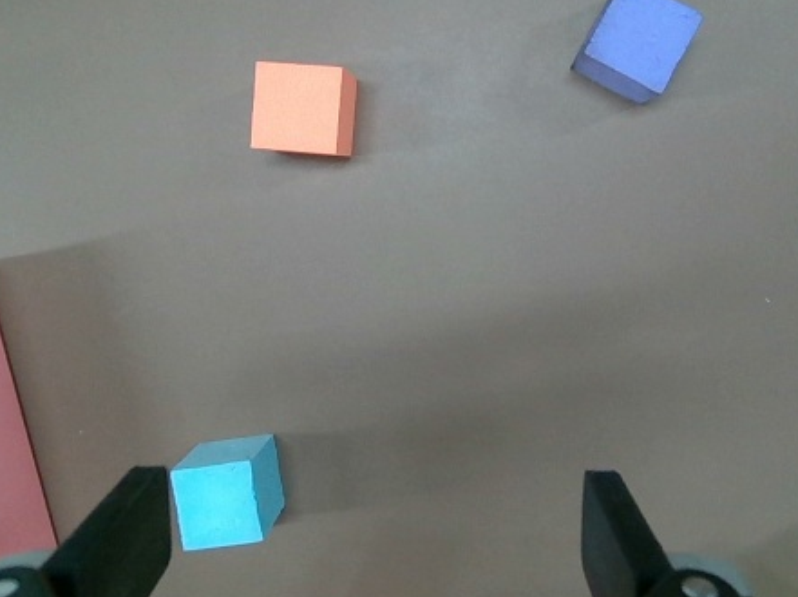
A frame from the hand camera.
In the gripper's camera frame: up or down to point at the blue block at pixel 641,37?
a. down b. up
b. up
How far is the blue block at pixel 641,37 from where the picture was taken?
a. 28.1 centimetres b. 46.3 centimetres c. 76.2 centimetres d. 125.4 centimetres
b. 46.3 centimetres
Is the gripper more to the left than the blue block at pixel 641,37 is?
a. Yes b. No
a. Yes
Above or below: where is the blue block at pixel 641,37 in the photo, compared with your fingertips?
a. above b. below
a. above
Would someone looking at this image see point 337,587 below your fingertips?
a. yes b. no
a. yes
